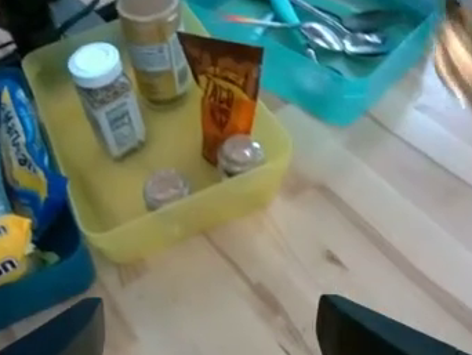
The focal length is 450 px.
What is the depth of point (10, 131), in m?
0.39
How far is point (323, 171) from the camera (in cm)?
42.6
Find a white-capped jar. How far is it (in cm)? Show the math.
Location: (105, 89)
Edges: (87, 44), (129, 152)
Apparent span = √((129 − 87)² + (152 − 44)²) = 116 px
Physical span ≈ 10.7 cm
Distance = focal length × physical span ÷ apparent span = 450 × 10.7 ÷ 116 = 41.5 cm
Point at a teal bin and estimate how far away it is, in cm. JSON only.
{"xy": [336, 89], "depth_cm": 41.3}
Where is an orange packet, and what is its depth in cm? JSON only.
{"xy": [225, 61], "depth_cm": 36.1}
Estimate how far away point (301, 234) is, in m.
0.40
